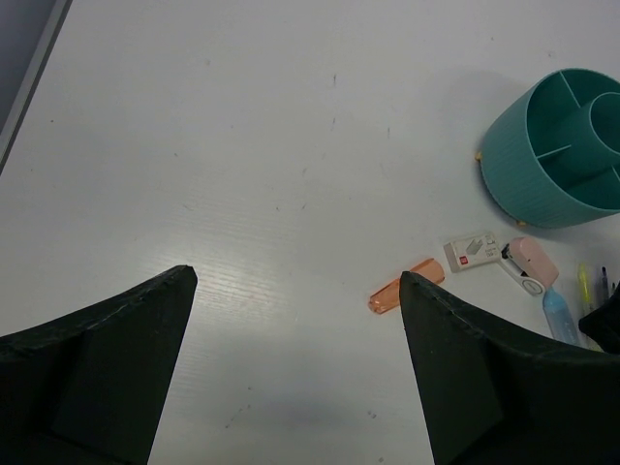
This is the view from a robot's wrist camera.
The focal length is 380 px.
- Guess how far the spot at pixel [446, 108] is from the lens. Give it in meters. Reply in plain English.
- Relative to the camera, the spot at pixel [446, 108] sits at a depth of 0.447 m.
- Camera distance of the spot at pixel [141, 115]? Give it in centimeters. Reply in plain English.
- The spot at pixel [141, 115] appears at a camera distance of 38.9 cm.
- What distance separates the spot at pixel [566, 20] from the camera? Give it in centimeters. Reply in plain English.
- The spot at pixel [566, 20] appears at a camera distance of 50.9 cm.
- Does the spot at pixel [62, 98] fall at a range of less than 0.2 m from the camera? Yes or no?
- no
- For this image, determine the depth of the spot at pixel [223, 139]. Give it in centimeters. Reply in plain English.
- The range from the camera to the spot at pixel [223, 139] is 39.6 cm.
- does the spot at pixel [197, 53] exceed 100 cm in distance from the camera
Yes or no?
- no
